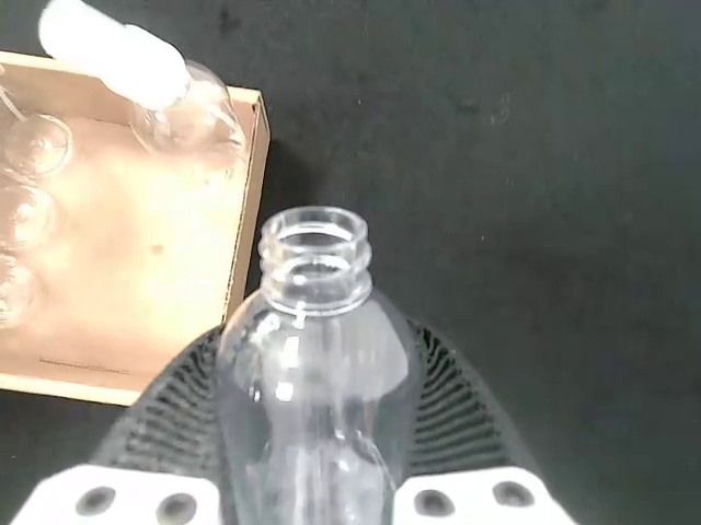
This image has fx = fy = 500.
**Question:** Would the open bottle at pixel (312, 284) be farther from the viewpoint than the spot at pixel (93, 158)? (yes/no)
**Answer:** No.

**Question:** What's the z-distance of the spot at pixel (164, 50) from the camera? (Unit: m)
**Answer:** 0.172 m.

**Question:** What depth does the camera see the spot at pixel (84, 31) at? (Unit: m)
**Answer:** 0.151 m.

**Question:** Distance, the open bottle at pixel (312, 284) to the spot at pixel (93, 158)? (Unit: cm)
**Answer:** 23.2 cm.

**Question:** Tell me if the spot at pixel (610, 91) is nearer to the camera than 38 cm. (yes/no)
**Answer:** Yes.

